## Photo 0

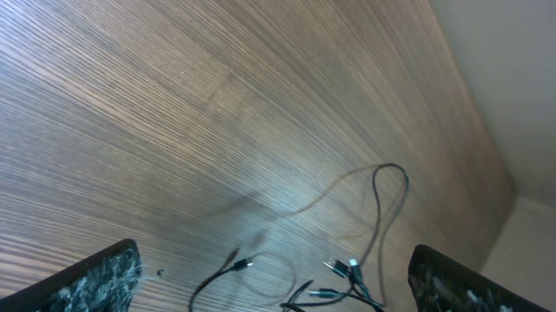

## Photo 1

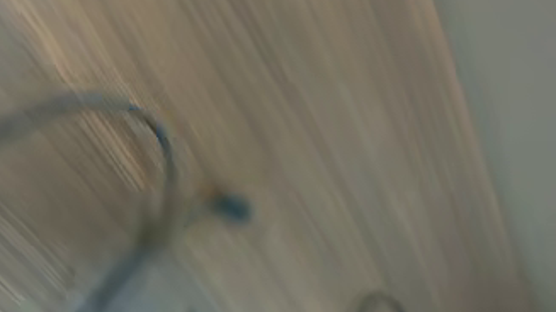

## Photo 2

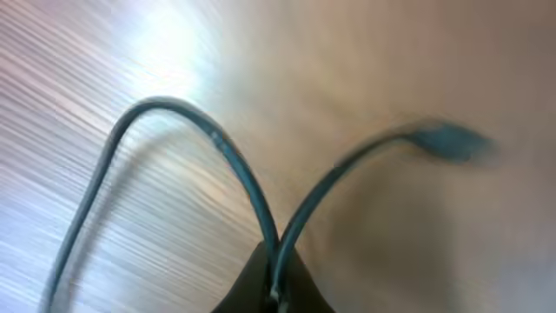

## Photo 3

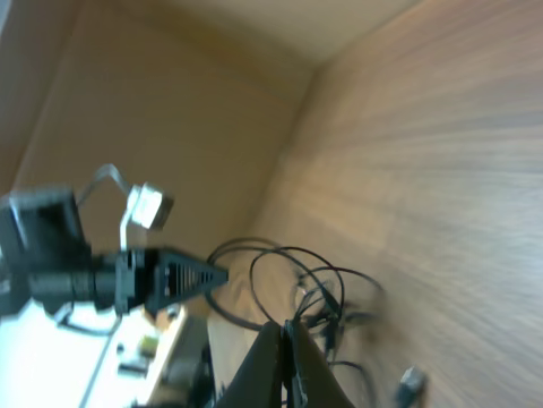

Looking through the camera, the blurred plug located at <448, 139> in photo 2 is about 4.8 inches away.
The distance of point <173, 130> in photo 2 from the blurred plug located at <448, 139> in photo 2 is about 4.6 inches.
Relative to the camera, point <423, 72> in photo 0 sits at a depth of 17.8 inches.
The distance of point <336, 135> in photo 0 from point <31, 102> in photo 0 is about 12.5 inches.
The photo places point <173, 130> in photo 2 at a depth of 4.7 inches.
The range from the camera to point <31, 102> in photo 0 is 8.3 inches.
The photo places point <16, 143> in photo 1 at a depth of 10.3 inches.
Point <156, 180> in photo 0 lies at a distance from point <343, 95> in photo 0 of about 9.9 inches.
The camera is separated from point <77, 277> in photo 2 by 4.7 inches.
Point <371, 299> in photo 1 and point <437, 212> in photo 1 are 5.3 inches apart.
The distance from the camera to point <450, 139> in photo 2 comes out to 4.8 inches.
